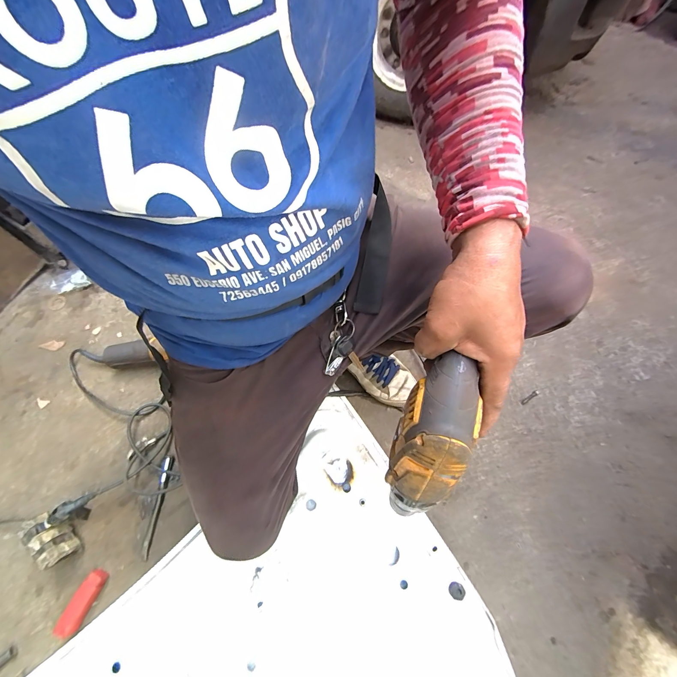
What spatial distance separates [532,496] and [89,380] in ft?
3.184

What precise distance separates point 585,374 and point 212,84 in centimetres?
88.6

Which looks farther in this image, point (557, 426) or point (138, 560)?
point (557, 426)

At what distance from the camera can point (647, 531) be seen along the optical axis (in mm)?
569

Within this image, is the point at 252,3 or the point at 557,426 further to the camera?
the point at 557,426

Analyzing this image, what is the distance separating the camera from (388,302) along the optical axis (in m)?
0.381

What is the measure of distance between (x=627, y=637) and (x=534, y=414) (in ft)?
1.239

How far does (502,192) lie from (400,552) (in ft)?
1.860

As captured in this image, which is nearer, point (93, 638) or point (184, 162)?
point (184, 162)

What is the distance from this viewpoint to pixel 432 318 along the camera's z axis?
0.766 ft

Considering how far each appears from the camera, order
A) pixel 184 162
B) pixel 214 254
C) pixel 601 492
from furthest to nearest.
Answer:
pixel 601 492 → pixel 214 254 → pixel 184 162

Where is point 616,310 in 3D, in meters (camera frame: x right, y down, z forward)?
(0.746, -0.075, 0.801)

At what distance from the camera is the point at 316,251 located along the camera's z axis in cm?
25.6

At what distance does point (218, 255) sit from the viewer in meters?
0.218

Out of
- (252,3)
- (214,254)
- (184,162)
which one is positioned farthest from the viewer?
(214,254)

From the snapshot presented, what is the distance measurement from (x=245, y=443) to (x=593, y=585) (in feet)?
2.189

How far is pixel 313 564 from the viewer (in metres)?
0.521

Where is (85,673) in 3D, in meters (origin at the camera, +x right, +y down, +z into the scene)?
(-0.395, 0.525, 0.468)

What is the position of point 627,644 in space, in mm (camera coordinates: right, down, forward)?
(485, 515, 502)

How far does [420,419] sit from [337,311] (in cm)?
19.2

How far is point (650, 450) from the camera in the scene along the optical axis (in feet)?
2.098

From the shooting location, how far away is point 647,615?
519 mm

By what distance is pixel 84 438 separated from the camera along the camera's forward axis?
619mm
